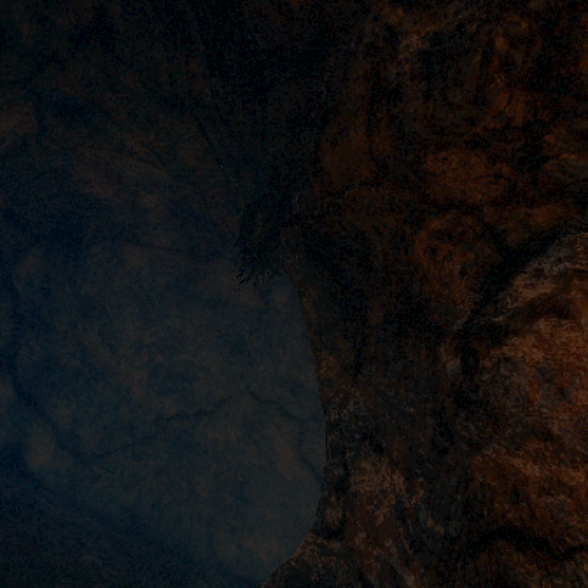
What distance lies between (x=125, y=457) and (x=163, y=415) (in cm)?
88

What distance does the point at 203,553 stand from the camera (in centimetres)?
881

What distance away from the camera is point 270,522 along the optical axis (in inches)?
383

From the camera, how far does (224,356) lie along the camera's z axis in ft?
32.9

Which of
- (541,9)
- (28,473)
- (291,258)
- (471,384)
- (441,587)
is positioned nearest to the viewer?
(541,9)

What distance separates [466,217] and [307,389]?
7.96 metres

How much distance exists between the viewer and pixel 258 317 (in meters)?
10.3

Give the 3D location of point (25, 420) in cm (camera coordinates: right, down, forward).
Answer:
(-444, 204, 920)

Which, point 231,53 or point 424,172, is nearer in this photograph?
point 424,172

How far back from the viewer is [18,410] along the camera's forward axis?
9215mm

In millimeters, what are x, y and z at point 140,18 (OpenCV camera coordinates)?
(-1483, -2684, 4947)

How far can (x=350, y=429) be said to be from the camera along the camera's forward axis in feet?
15.0

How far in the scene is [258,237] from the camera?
543 centimetres

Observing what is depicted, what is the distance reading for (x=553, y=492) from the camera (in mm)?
2187

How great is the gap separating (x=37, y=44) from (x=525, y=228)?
5024mm

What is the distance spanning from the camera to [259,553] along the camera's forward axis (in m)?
9.39

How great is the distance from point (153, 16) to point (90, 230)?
4.51m

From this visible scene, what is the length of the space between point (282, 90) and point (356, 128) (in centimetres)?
215

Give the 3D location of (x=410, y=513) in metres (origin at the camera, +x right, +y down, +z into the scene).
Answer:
(0.65, 1.26, 3.76)

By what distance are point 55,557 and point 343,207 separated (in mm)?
4816

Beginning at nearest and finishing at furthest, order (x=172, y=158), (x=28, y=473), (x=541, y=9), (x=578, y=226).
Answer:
1. (x=541, y=9)
2. (x=578, y=226)
3. (x=172, y=158)
4. (x=28, y=473)

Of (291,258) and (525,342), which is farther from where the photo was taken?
(291,258)

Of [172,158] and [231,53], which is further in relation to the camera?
[172,158]
